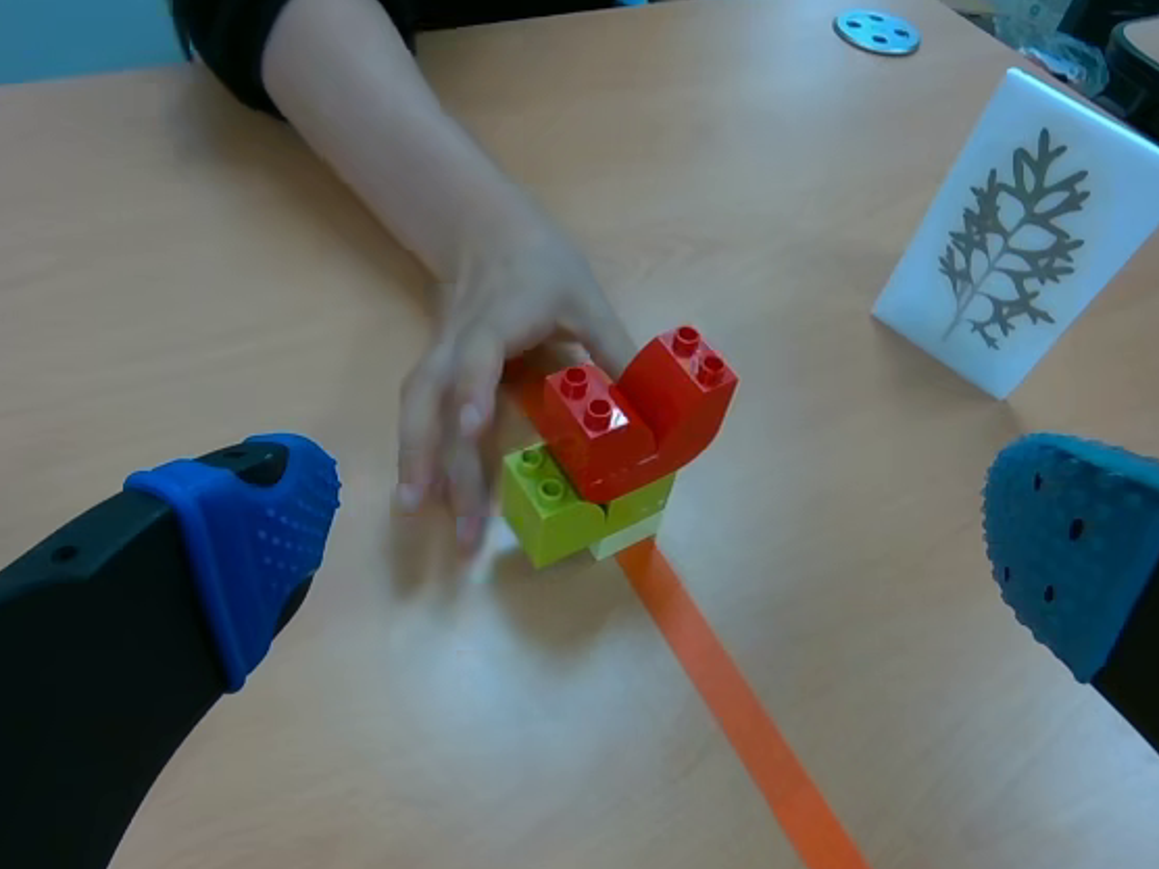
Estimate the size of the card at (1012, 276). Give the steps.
Physical span: about 15.0 cm
Edge pixels: (957, 369), (1108, 117)
Span in pixels = sqrt((1108 - 957)^2 + (369 - 117)^2) = 294 px
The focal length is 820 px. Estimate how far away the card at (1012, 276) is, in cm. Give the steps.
Depth = focal length * physical span / span in pixels = 820 * 15.0 / 294 = 41.8 cm
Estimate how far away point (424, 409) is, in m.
0.344
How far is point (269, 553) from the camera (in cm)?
9.8
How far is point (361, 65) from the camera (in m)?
0.430
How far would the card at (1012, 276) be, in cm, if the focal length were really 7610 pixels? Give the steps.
Depth = focal length * physical span / span in pixels = 7610 * 15.0 / 294 = 388.3 cm
